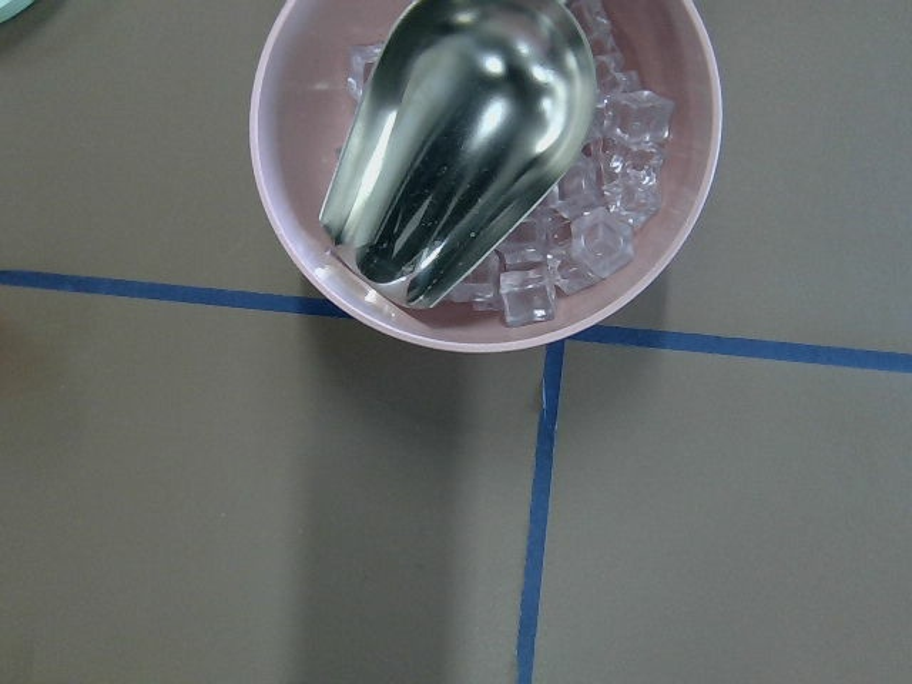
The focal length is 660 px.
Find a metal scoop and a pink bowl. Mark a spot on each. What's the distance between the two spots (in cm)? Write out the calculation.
Metal scoop: pixel (473, 117), depth ~ 29.1 cm
Pink bowl: pixel (302, 110), depth ~ 32.0 cm
Difference across the image ~ 8.3 cm
Depth difference = 32.0 - 29.1 = 2.9 cm
Straight-line distance = sqrt(difference across the image**2 + depth difference**2) = sqrt(8.3**2 + 2.9**2) = 8.8 cm
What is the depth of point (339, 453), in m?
0.374
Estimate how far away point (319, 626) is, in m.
0.370
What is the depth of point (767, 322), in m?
0.357
